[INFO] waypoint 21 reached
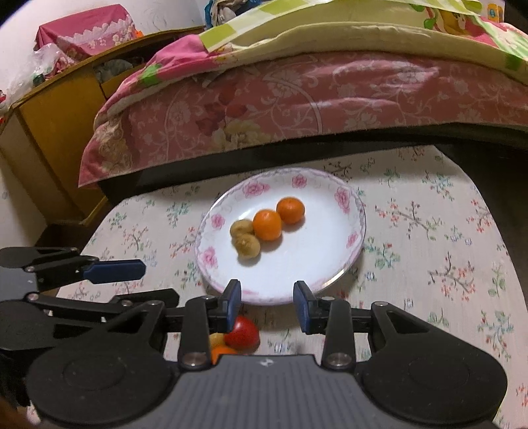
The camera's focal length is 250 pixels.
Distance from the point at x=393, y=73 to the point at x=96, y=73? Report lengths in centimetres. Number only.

101.6

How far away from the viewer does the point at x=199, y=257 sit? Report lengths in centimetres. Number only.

24.6

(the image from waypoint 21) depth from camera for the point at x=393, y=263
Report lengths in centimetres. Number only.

22.1

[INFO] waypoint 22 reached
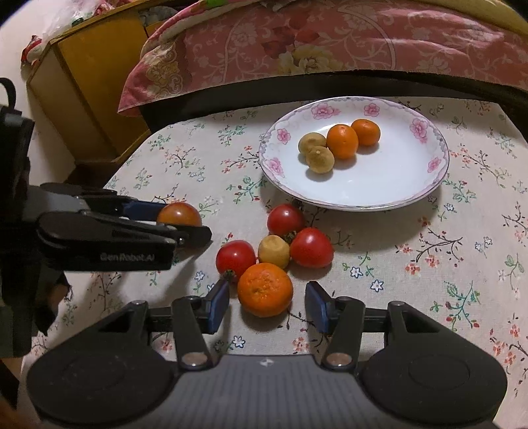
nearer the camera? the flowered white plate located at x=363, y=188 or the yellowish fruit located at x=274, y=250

yellowish fruit

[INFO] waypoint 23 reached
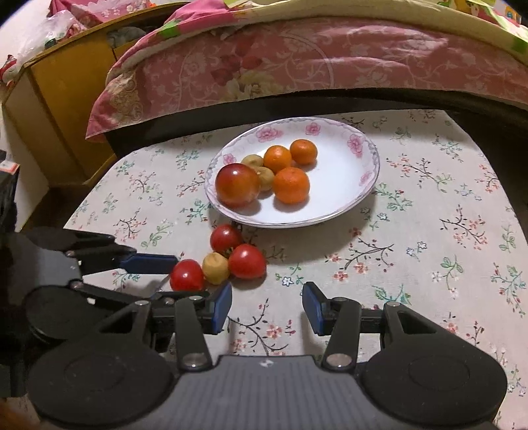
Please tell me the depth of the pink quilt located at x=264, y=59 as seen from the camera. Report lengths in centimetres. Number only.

28.2

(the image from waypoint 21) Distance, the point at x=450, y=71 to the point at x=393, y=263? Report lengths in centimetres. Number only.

26.1

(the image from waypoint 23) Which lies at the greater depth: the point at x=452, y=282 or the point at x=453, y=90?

point at x=453, y=90

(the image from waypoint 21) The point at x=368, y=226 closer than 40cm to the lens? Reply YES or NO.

YES

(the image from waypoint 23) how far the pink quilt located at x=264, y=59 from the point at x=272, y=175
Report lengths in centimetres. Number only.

18.2

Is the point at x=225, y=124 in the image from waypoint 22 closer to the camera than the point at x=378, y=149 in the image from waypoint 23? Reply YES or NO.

NO

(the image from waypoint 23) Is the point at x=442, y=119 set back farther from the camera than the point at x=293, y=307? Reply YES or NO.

YES

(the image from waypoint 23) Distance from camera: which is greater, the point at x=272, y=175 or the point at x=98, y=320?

point at x=272, y=175

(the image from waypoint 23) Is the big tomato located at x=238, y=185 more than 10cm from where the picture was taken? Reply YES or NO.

YES

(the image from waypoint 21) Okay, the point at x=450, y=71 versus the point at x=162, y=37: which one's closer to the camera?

point at x=450, y=71

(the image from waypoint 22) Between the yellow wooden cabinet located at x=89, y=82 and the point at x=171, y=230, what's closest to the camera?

point at x=171, y=230

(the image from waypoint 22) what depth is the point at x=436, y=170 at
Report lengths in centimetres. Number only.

16.7

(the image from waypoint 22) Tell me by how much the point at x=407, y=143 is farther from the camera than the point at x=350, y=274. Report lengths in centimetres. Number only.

4.9

